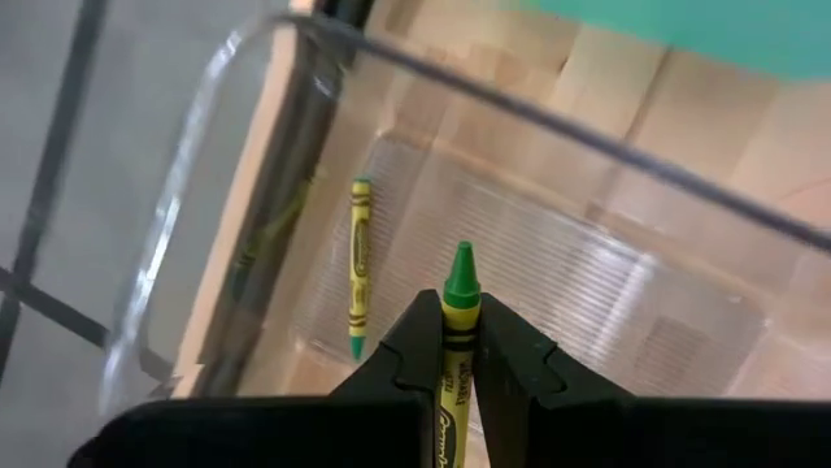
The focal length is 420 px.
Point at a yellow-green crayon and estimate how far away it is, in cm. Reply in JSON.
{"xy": [359, 234], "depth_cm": 21.2}
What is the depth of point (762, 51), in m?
0.178
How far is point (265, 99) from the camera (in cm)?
20.9
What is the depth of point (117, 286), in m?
1.225
